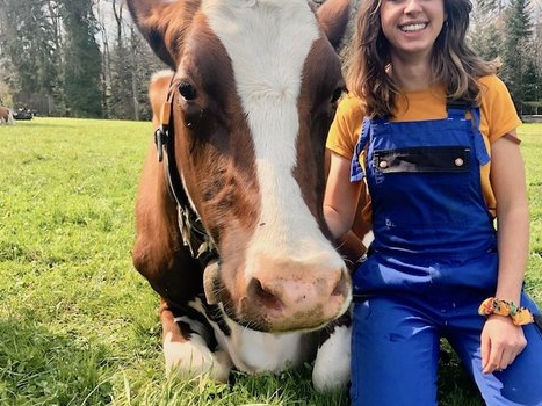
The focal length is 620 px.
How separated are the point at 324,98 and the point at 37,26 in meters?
51.3

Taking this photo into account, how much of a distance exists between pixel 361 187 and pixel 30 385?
6.36ft

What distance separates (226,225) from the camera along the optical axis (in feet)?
7.21

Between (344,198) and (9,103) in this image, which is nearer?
(344,198)

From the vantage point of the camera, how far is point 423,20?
2.74 metres

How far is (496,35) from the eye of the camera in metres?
49.9

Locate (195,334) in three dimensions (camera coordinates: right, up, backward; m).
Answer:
(-0.39, -0.69, -3.26)

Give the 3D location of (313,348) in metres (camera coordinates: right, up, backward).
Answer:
(0.23, -0.77, -3.24)

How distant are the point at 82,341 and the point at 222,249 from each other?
1.67 m

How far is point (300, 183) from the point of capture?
83.1 inches

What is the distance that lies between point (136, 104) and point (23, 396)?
44974mm

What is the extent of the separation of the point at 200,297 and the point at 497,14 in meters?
56.8

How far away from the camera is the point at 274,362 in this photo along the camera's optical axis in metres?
3.06

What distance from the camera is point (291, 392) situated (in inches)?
113

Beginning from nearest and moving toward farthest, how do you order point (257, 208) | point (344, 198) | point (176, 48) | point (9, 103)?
point (257, 208) < point (176, 48) < point (344, 198) < point (9, 103)

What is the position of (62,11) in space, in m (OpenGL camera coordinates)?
(-15.90, 14.65, -47.79)

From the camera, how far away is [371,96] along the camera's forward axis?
2.87m

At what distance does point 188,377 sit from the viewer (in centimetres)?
292

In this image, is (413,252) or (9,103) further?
(9,103)

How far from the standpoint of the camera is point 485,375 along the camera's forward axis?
2.51m

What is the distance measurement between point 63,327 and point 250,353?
132cm

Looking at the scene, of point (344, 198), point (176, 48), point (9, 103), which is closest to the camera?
point (176, 48)
